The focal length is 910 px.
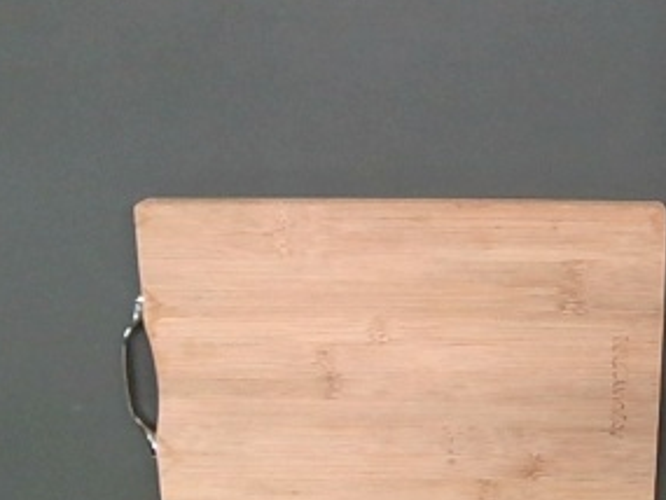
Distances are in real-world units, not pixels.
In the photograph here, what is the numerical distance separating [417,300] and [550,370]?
97 millimetres

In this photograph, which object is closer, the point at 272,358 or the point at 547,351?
the point at 547,351

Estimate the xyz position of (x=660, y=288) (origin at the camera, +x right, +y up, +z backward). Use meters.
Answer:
(0.204, -0.024, -0.544)

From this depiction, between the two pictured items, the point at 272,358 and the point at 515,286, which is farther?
the point at 272,358

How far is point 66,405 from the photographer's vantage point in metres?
0.653

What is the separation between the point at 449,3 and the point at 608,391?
0.265 m

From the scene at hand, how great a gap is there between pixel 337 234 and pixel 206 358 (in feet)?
0.401

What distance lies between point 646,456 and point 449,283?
175 millimetres

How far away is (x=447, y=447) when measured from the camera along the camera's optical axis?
1.962 feet

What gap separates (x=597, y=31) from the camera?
1.732ft

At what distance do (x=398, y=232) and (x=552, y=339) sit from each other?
120mm

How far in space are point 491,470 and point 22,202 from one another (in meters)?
0.350

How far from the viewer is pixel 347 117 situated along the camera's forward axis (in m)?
0.571

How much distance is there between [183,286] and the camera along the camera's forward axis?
0.607 metres

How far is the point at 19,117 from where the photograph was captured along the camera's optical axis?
2.008 ft

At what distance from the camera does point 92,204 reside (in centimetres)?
61.6

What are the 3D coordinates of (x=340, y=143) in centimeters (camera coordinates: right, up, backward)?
(0.6, 6.6, -57.5)

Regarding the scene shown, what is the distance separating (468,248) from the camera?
1.845 ft

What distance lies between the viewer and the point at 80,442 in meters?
0.658

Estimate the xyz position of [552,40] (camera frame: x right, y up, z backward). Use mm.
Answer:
(132, 127, -535)
